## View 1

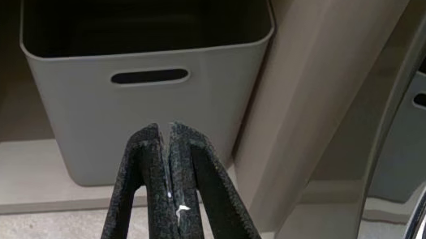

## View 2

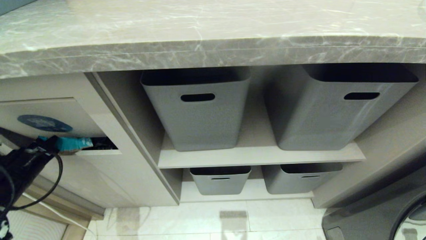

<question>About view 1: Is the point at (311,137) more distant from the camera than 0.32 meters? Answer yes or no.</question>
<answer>yes</answer>
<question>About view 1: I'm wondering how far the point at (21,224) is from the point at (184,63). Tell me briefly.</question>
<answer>0.403 meters</answer>
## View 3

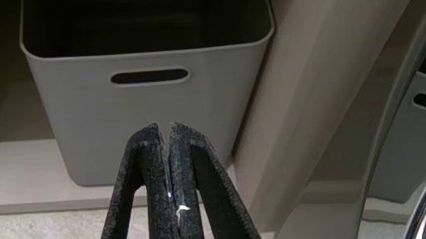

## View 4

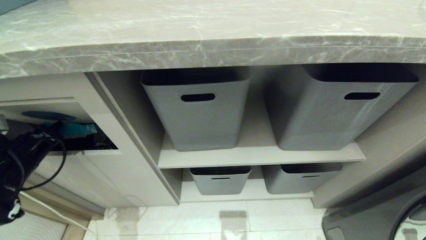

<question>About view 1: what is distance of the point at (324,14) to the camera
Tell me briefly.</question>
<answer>0.441 meters, roughly.</answer>
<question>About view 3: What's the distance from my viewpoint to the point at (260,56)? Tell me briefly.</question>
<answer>0.573 meters or so.</answer>
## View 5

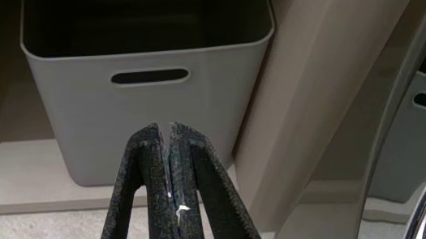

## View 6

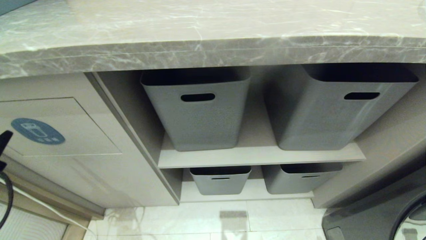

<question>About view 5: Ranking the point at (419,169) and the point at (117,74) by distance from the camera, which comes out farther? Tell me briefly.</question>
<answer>The point at (117,74) is further away.</answer>
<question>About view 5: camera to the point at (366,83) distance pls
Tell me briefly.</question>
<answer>The depth is 0.376 meters.</answer>
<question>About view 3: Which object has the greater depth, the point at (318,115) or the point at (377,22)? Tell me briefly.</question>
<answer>Probably the point at (318,115).</answer>
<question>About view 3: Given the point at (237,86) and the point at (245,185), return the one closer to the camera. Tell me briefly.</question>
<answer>The point at (237,86) sits closer.</answer>
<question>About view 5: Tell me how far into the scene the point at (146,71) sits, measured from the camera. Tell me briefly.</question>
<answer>0.546 meters or so.</answer>
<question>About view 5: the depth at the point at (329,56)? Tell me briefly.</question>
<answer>The point at (329,56) sits about 0.475 meters away.</answer>
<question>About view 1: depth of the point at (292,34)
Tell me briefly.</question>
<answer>Its depth is about 0.514 meters.</answer>
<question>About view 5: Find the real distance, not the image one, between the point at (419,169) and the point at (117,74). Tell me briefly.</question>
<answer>About 0.339 meters.</answer>
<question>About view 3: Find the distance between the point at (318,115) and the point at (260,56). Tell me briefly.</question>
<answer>Roughly 0.086 meters.</answer>
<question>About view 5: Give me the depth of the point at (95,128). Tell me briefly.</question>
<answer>0.632 meters from the camera.</answer>
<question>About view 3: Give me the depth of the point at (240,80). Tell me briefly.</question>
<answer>Maybe 0.592 meters.</answer>
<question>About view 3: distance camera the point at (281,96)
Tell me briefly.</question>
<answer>It's 0.557 meters away.</answer>
